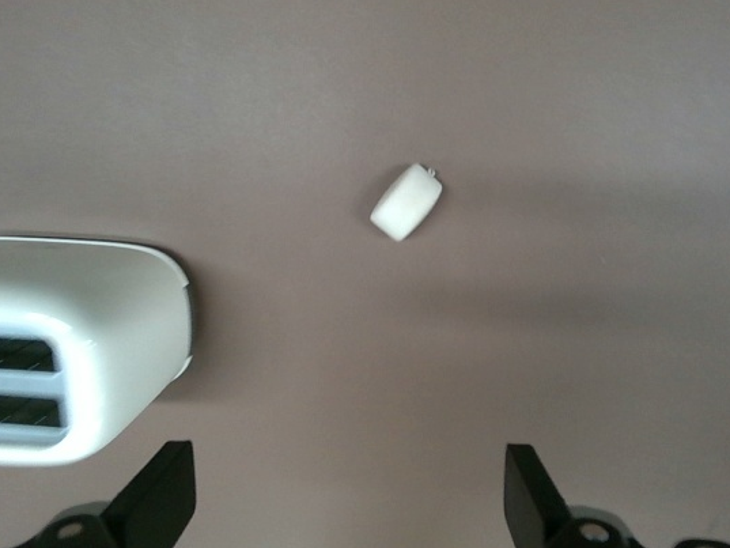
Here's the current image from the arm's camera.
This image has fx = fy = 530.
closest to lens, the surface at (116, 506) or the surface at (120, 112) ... The surface at (116, 506).
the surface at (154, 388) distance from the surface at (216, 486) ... 7 inches.
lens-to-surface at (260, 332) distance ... 20 inches.
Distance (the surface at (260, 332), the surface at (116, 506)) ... 15 inches.
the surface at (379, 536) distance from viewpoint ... 22 inches.
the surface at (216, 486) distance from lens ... 22 inches.
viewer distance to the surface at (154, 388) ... 17 inches.
